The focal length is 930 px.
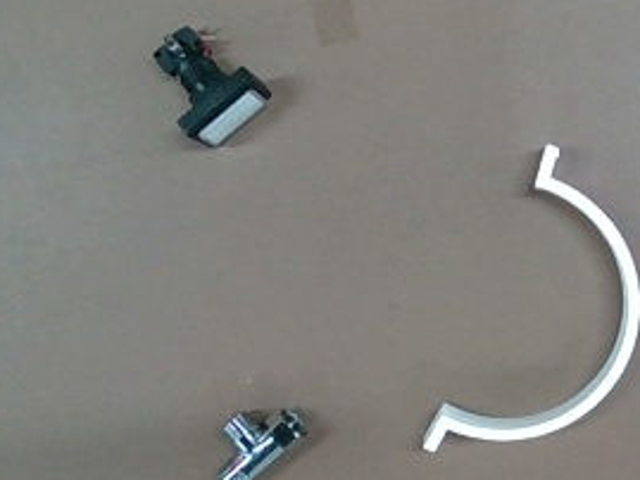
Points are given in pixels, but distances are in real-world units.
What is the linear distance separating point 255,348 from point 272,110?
143 millimetres

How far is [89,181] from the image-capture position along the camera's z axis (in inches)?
23.32

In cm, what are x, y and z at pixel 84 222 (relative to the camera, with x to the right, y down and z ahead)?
(-13.9, -0.9, 59.3)

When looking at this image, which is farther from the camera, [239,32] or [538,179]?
[239,32]

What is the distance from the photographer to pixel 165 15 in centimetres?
58.1

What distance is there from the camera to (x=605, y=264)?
536 mm

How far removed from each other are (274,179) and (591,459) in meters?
0.257

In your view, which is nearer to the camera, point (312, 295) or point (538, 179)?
point (538, 179)

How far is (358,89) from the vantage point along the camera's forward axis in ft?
1.841

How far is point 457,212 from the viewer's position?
1.811ft

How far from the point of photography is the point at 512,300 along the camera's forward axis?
547 millimetres

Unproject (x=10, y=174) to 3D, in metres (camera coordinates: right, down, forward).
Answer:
(-0.182, -0.037, 0.601)

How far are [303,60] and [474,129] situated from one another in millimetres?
109

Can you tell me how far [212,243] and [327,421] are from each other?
0.128 metres

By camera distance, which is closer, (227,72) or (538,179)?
(538,179)

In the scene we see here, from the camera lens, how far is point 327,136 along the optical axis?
565mm

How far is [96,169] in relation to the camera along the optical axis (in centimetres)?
59.1

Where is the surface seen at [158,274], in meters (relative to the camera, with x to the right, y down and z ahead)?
(-0.095, 0.022, 0.586)

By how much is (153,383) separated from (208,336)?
0.150ft

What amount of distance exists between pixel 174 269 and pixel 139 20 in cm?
14.8

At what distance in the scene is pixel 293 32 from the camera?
568 millimetres
